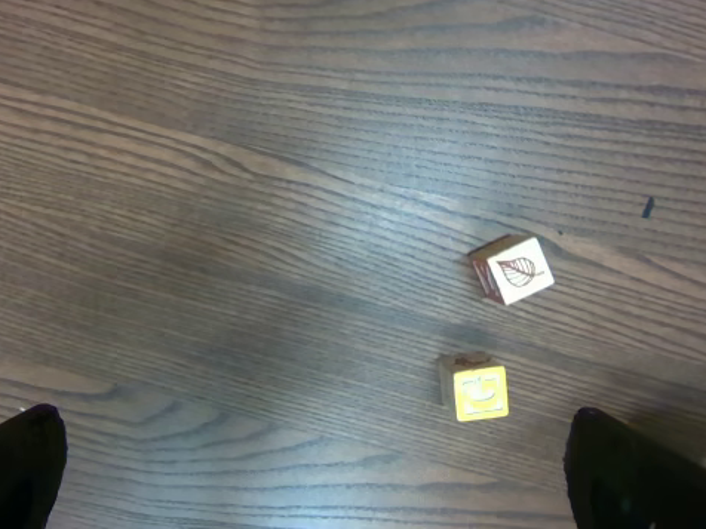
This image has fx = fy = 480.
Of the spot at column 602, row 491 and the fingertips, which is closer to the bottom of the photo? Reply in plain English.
The spot at column 602, row 491 is nearer the bottom of the photo than the fingertips.

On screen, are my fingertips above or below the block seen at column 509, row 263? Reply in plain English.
In the 2D image, the fingertips are below the block seen at column 509, row 263.

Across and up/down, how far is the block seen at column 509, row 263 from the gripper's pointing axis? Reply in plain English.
To center the block seen at column 509, row 263 on the tool axis, the gripper moves 11.2 centimeters to the right and 4.5 centimeters down.

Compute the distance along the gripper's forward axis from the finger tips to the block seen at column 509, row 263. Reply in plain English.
In the gripper's forward direction, the gap from the tips to the block seen at column 509, row 263 measures 17.0 centimeters.

